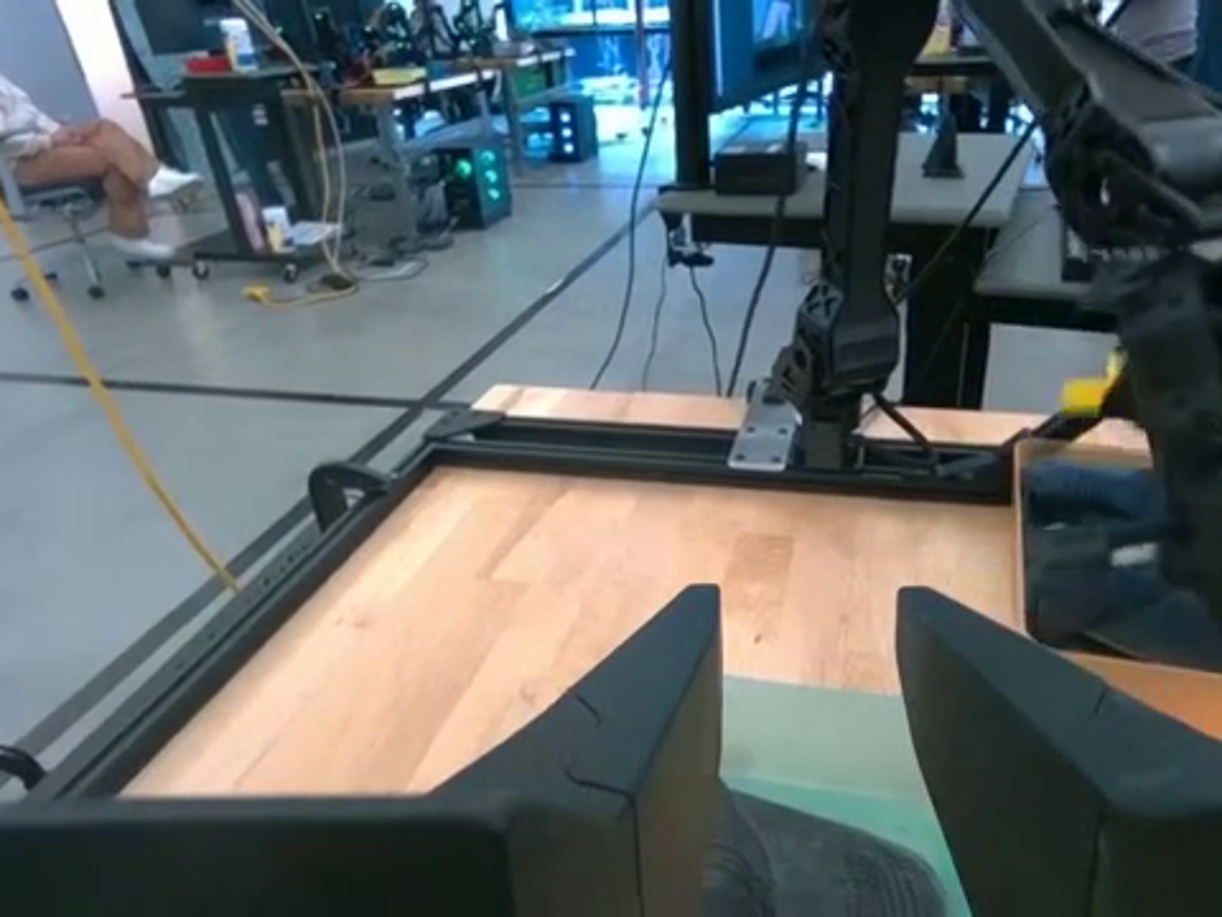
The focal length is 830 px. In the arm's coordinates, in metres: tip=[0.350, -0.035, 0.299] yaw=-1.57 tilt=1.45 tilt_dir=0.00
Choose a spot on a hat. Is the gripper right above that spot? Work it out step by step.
Hat: pixel (821, 877)
Going straight down, the gripper lands: below the image
Error right in the image ≈ 0.031 m
Error up in the image ≈ 0.140 m
Image right, in the arm's axes = (cos(yaw), sin(yaw)) = (cos(-1.57), sin(-1.57)) = (0.001, -1.000)
Image up, in the arm's axes = (-sin(yaw), cos(yaw)) = (1.000, 0.001)
Move = error right × image right + error up × image up = 0.031 × (0.001, -1.000) + 0.140 × (1.000, 0.001) = (0.140, -0.031) m
Target = tip + move = (0.350, -0.035) + (0.140, -0.031) = (0.490, -0.066) m
Length of the move = √(0.140² + (-0.031)²) = 0.143 m
Lined up (within 0.02 m)? 0.143 ≥ 0.02, so no
